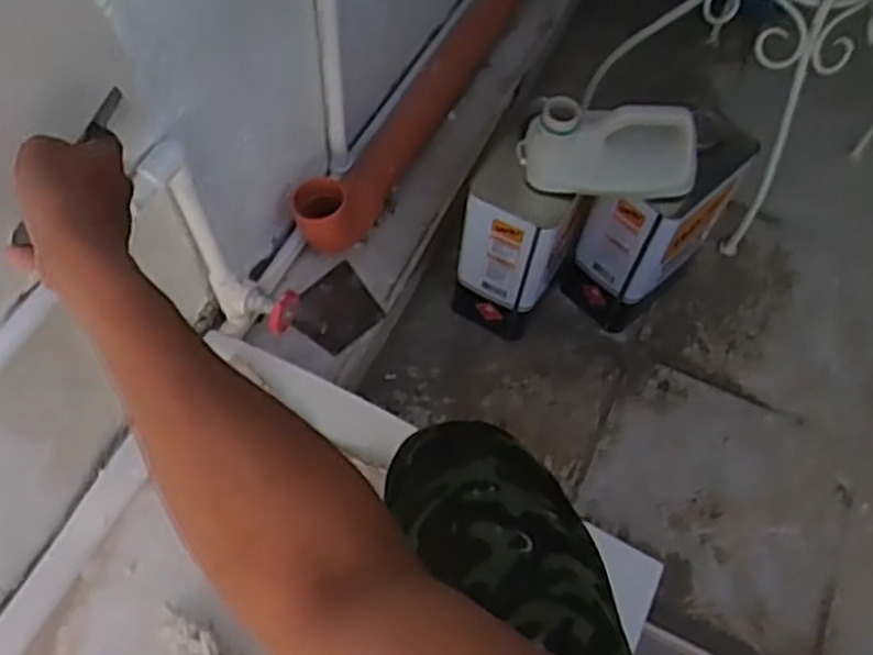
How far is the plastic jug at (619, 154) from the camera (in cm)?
84.2
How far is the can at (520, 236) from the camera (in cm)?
95.3
